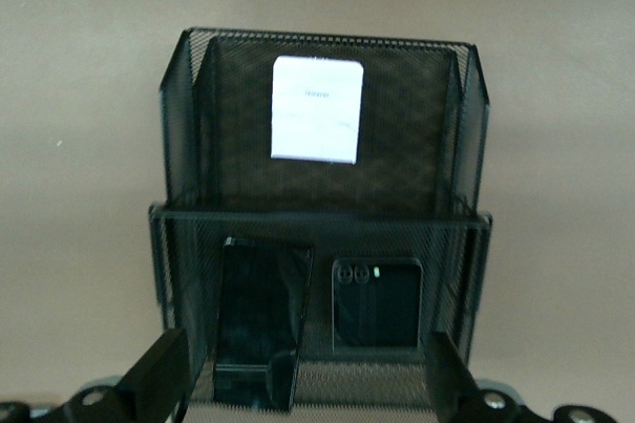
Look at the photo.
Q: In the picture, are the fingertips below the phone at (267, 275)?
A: yes
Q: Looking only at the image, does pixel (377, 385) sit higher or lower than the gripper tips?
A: lower
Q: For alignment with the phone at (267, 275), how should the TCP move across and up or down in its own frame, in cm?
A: 4.4 centimetres left and 2.3 centimetres down
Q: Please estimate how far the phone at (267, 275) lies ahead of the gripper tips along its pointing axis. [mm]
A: 155 millimetres
